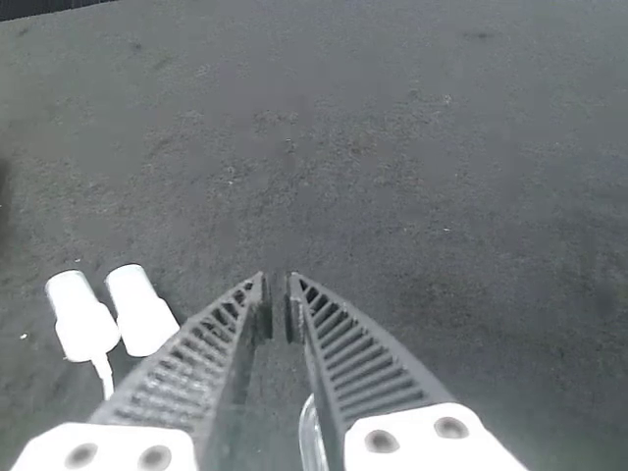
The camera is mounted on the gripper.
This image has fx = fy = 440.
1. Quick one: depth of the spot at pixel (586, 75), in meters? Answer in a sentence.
The spot at pixel (586, 75) has a depth from the camera of 0.273 meters.
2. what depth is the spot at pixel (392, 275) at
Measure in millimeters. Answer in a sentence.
In this image, the depth of the spot at pixel (392, 275) is roughly 219 millimeters.
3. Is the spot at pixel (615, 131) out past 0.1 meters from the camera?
Yes.
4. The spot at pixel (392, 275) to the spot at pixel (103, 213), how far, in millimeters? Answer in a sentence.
In the real scene, the spot at pixel (392, 275) and the spot at pixel (103, 213) are separated by 167 millimeters, point to point.
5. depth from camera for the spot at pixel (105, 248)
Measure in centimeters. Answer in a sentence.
The range from the camera to the spot at pixel (105, 248) is 24.3 centimeters.
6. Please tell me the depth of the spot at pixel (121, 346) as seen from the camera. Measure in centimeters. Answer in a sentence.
Along the camera's viewing axis, the spot at pixel (121, 346) is 21.3 centimeters out.
